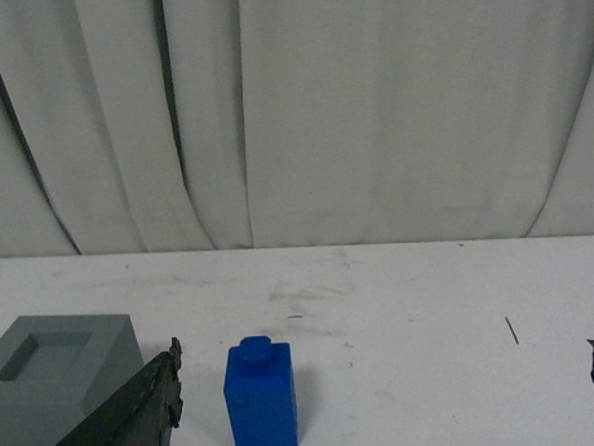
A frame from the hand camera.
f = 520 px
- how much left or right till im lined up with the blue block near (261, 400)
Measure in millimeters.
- For the blue block near (261, 400): 52 millimeters to the left.
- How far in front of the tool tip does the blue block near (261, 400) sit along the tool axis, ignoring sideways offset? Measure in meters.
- 0.171 meters more.
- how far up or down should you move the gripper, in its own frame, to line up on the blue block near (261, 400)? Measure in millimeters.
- In the gripper's frame, the vertical correction needed to align with the blue block near (261, 400) is 200 millimeters down.
